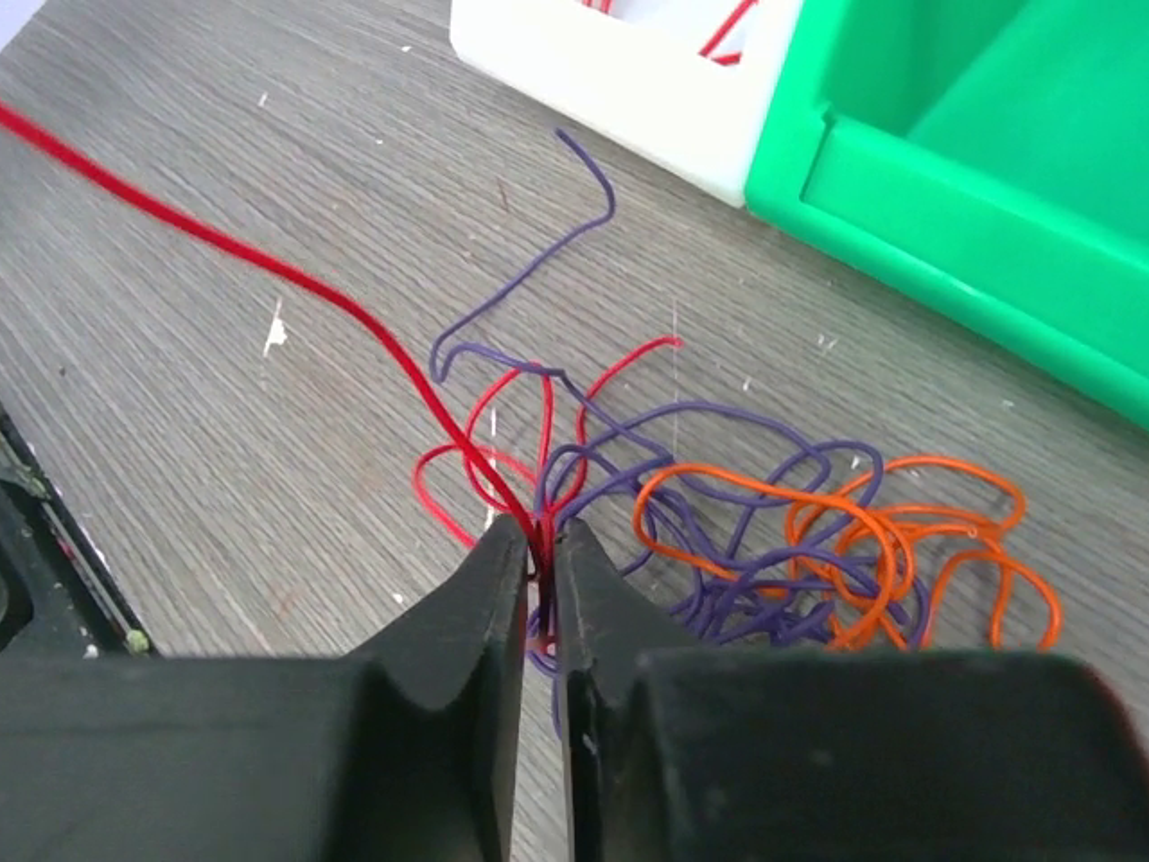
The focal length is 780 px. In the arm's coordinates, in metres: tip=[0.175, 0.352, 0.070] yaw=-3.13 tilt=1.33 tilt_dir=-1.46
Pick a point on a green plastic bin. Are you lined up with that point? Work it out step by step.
Green plastic bin: pixel (1045, 157)
Spot straight below the gripper: (620, 600)
Gap right in the picture ≈ 0.119 m
Gap up in the picture ≈ 0.103 m
Picture right, in the arm's axes = (cos(yaw), sin(yaw)) = (cos(-3.13), sin(-3.13)) = (-1.000, -0.012)
Picture up, in the arm's axes = (-sin(yaw), cos(yaw)) = (0.012, -1.000)
Move = gap right × picture right + gap up × picture up = 0.119 × (-1.000, -0.012) + 0.103 × (0.012, -1.000) = (-0.118, -0.104) m
Goal = tip + move = (0.175, 0.352) + (-0.118, -0.104) = (0.057, 0.248) m
Length of the move = √((-0.118)² + (-0.104)²) = 0.157 m
Lined up (within 0.02 m)? 0.157 ≥ 0.02, so no
